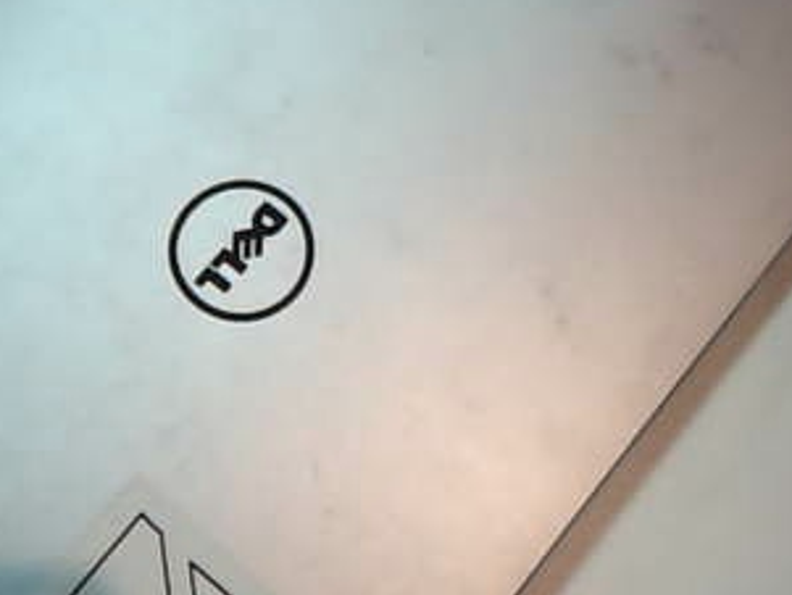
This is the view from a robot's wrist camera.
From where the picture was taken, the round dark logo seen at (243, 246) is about 13 inches away.
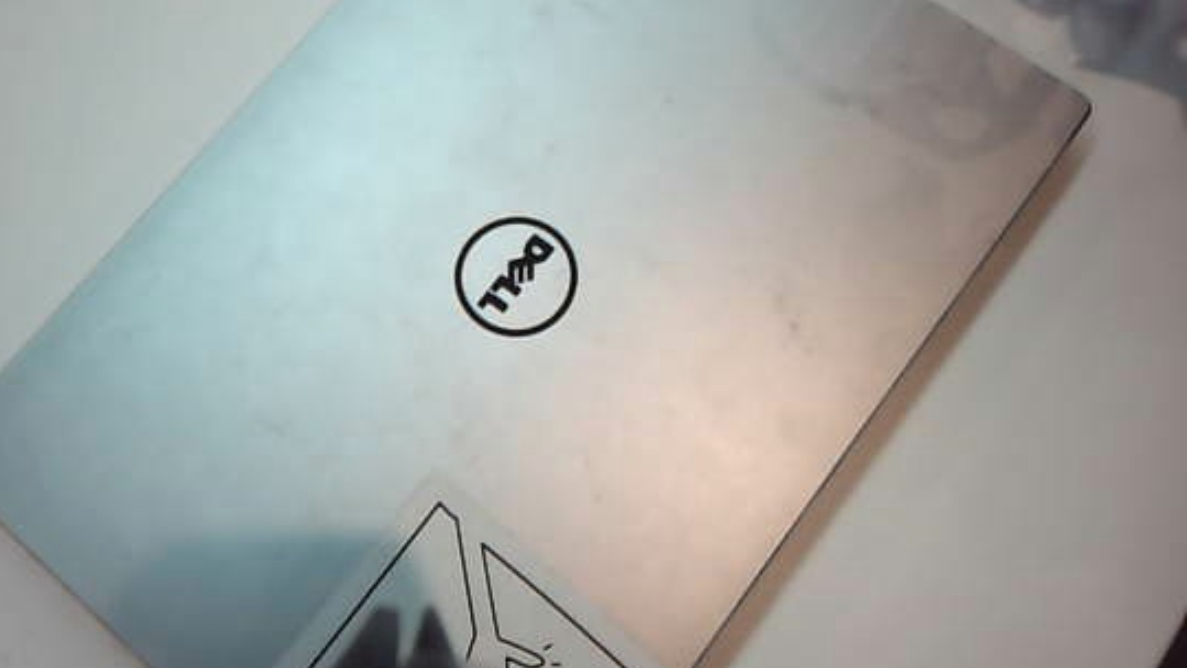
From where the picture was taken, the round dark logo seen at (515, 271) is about 13 inches away.
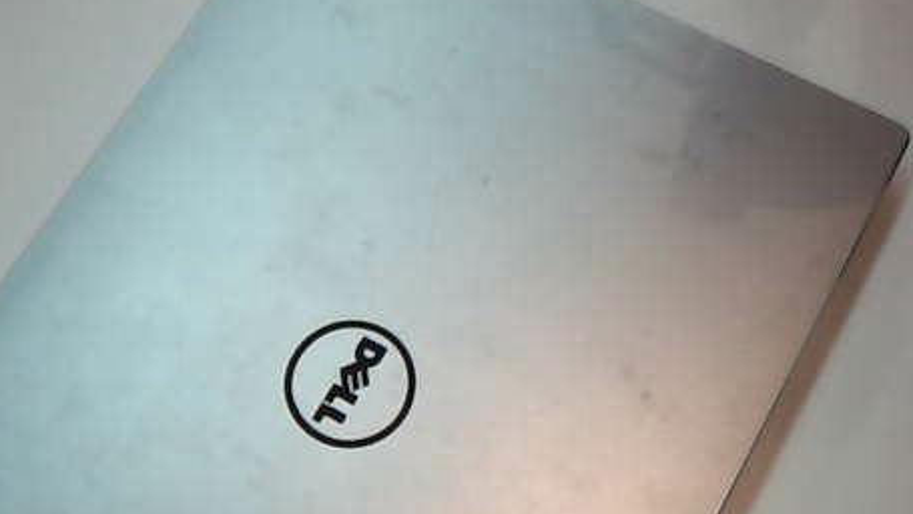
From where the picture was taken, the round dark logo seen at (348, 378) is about 11 inches away.
